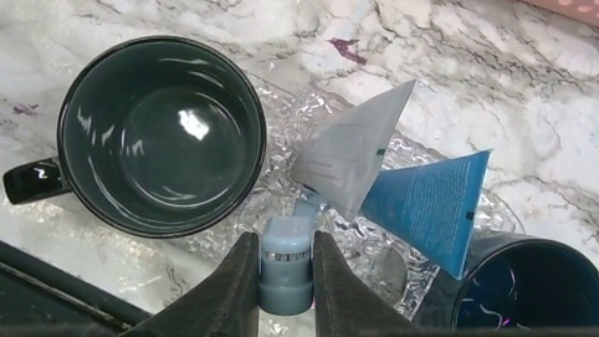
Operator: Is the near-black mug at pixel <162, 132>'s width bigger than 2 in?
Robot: Yes.
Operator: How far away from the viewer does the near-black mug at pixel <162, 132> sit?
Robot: 29.1 cm.
